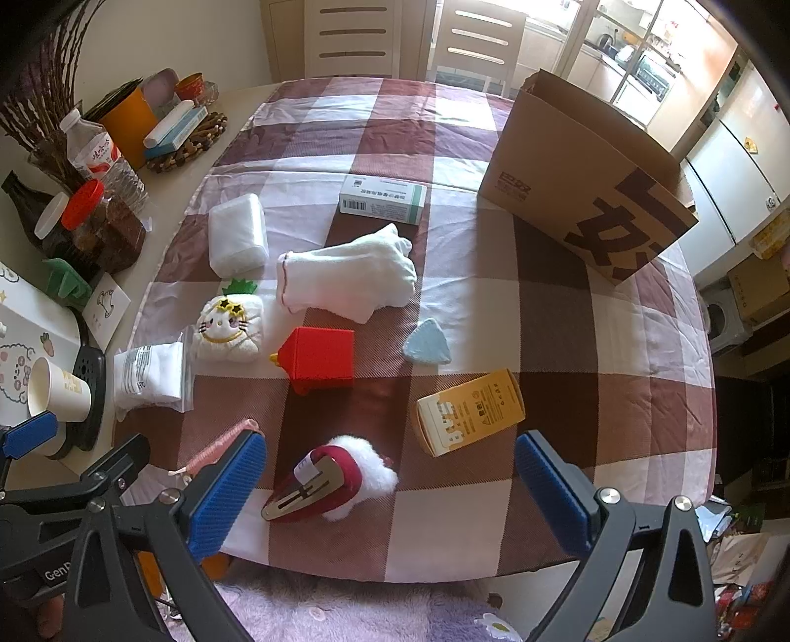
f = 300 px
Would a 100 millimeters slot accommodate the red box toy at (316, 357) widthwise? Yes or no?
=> Yes.
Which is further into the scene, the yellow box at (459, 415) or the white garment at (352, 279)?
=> The white garment.
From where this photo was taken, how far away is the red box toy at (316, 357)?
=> 221 millimeters.
